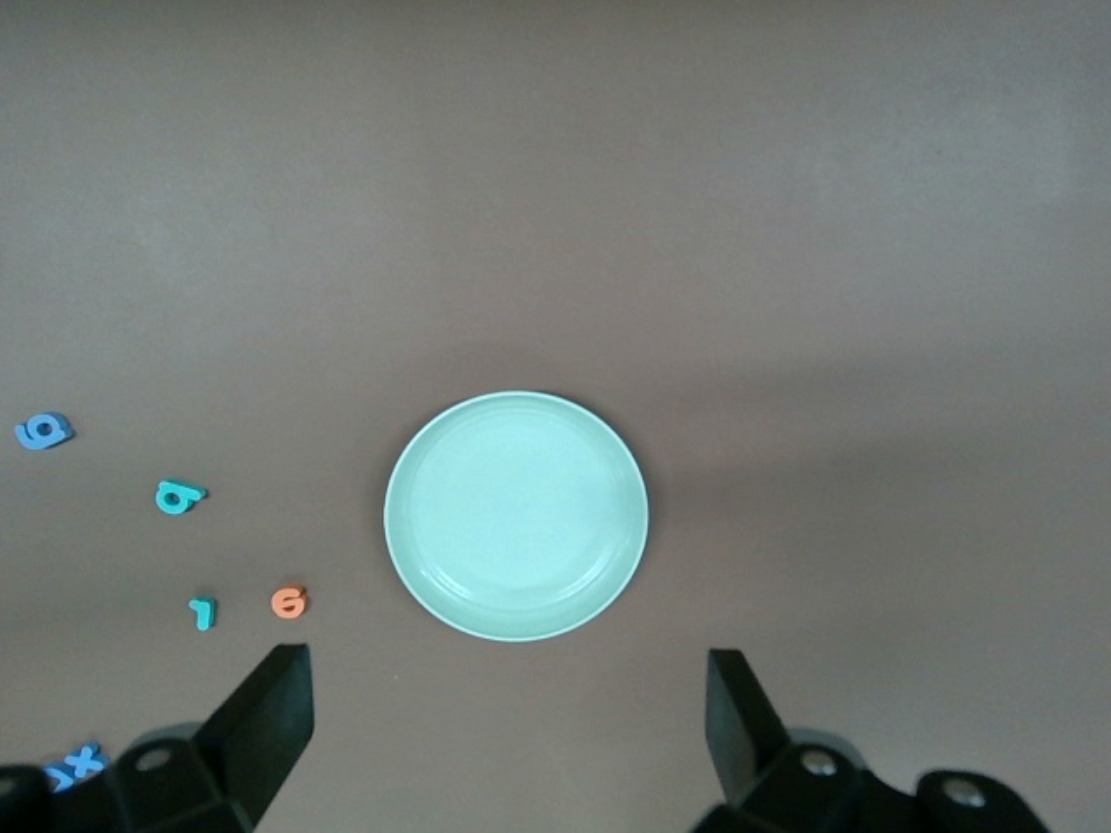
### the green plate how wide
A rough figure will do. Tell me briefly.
The green plate: about 20 cm.

